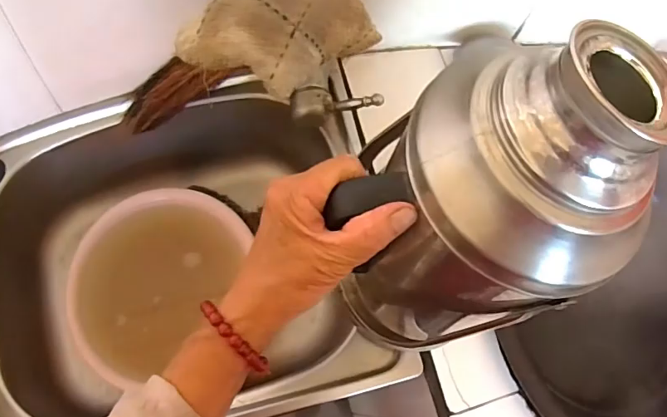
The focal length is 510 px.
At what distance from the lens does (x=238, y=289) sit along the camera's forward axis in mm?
278

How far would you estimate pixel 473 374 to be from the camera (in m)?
0.501

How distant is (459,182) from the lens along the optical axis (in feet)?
0.772

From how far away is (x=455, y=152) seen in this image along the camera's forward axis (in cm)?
23.5

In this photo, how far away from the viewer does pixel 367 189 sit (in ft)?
0.890

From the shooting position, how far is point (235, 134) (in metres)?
0.700

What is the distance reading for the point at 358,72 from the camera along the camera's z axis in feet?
2.074

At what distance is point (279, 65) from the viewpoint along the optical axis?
0.976ft

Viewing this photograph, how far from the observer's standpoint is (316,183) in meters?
0.273

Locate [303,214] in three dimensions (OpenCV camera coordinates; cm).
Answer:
(-1.6, 0.3, 27.0)
